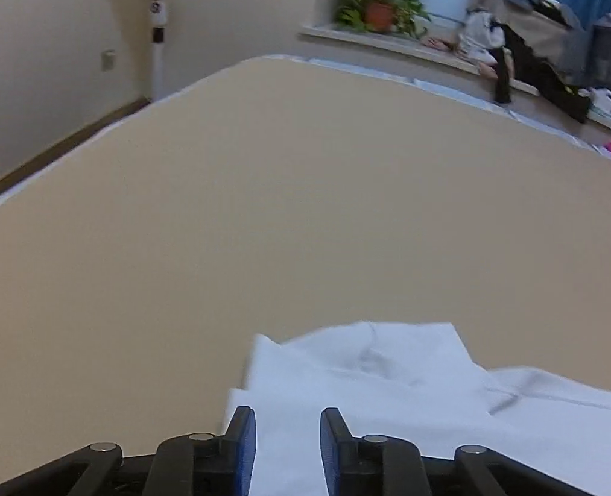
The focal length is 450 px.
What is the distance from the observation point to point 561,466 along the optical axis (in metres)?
0.24

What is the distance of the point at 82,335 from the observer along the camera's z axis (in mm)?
299

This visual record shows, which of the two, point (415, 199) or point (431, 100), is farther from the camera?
point (431, 100)

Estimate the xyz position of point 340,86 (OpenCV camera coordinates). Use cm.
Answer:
(8.2, -37.5, 100.0)

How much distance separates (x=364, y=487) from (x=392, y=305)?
11.56 inches

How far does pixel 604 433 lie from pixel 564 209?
486mm

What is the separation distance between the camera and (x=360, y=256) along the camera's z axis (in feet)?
1.42

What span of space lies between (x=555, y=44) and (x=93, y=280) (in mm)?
2126

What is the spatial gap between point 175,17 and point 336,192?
1.59 meters

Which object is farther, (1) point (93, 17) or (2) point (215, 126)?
(1) point (93, 17)

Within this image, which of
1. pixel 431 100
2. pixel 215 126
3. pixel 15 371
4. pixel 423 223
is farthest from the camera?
pixel 431 100

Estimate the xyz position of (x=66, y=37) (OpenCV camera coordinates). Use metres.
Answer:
(-0.853, -0.807, 1.367)

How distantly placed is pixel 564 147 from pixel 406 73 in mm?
868

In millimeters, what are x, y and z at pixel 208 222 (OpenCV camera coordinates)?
(-96, -27, 445)

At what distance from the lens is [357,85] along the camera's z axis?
104.9 cm

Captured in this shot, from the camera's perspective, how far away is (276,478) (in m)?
0.20

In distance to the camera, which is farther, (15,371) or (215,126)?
(215,126)

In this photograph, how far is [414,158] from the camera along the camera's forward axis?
684mm

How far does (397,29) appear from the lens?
1.95 meters

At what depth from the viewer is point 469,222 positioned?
21.25 inches

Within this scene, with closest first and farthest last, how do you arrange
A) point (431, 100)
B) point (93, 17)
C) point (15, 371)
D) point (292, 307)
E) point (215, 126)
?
1. point (15, 371)
2. point (292, 307)
3. point (215, 126)
4. point (431, 100)
5. point (93, 17)

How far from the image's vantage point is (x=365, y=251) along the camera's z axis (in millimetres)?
442

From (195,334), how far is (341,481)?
242 millimetres
